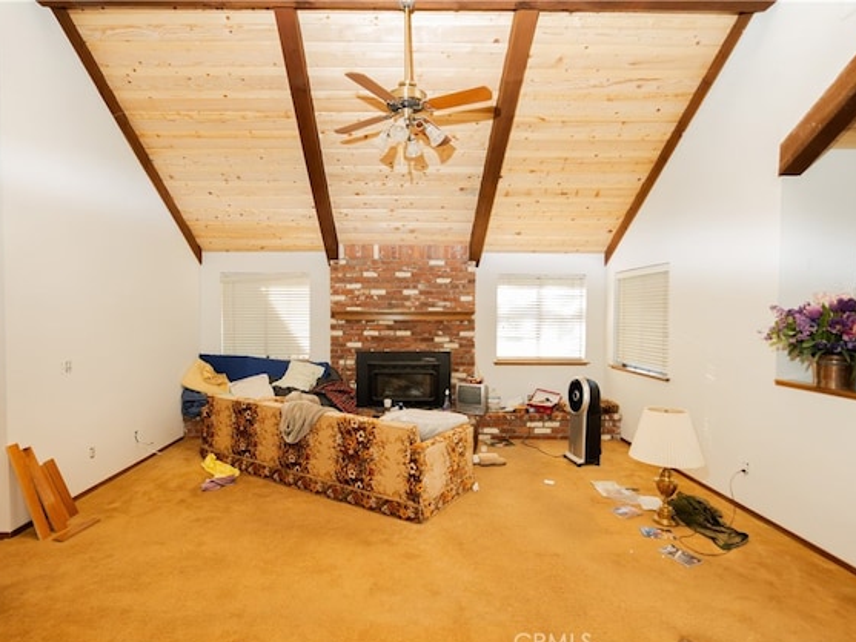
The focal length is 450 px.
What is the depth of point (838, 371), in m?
2.83
